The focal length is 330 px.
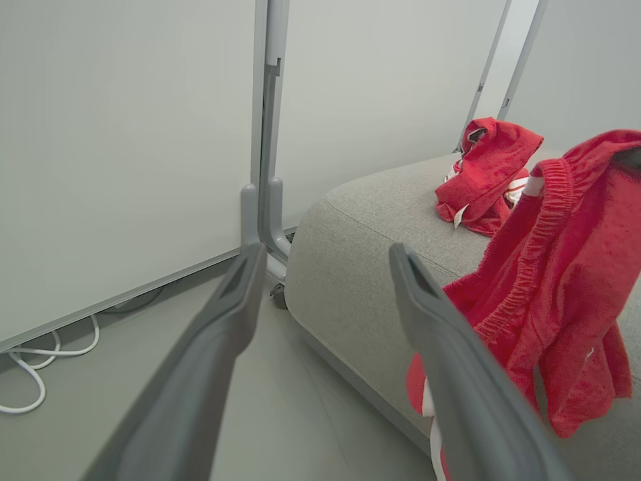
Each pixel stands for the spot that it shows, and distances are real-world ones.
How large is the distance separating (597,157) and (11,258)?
2.256 ft

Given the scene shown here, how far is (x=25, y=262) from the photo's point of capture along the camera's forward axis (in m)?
0.495

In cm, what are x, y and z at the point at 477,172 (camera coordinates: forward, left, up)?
(39.9, -19.8, 8.6)

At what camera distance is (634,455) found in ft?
0.847

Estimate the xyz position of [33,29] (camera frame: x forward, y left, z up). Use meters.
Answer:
(0.382, 0.347, 0.255)

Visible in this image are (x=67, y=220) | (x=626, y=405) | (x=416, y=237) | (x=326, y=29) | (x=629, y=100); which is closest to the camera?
(x=626, y=405)

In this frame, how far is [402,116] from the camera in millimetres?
1042

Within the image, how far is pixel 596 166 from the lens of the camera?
183 millimetres

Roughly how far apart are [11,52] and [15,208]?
0.203 metres

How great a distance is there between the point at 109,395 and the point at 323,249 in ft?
1.419

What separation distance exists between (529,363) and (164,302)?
28.02 inches

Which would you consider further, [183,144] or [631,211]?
[183,144]

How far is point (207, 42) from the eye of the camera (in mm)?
534

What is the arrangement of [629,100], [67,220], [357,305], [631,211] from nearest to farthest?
[631,211] → [357,305] → [67,220] → [629,100]

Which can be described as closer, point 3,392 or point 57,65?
point 57,65

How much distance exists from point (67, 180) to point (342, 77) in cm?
60.5

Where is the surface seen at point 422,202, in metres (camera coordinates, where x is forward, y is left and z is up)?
(0.473, -0.152, 0.057)

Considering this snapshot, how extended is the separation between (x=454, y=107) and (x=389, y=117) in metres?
0.449

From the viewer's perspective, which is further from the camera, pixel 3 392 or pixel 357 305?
pixel 3 392

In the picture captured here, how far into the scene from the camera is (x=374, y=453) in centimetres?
51.5

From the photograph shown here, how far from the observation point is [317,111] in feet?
2.547

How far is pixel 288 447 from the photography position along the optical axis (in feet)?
1.682

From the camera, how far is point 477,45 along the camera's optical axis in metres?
1.155
